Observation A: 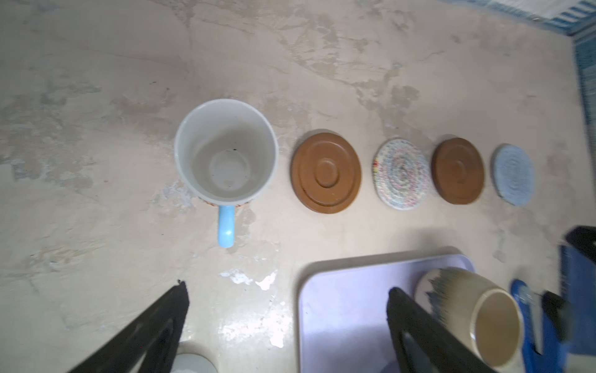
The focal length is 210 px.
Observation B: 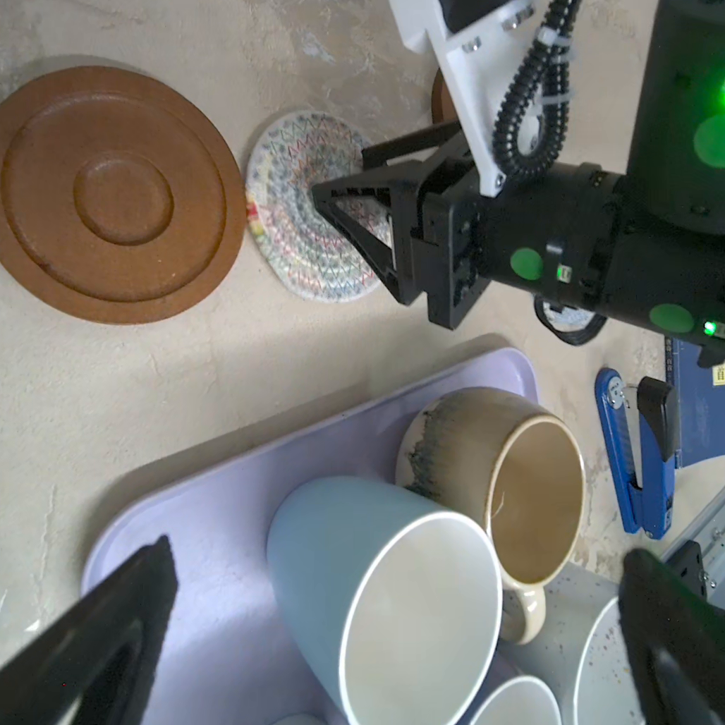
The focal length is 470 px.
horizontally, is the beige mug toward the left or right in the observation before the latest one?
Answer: right
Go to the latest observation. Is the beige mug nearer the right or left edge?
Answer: right
